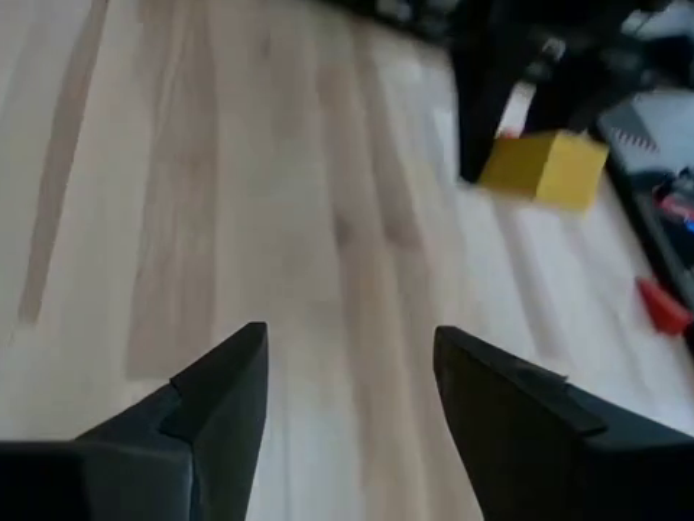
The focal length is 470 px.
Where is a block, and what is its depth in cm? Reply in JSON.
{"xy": [544, 167], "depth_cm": 21.4}
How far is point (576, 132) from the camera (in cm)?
25.1
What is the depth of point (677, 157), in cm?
308.9
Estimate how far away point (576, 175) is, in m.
0.218
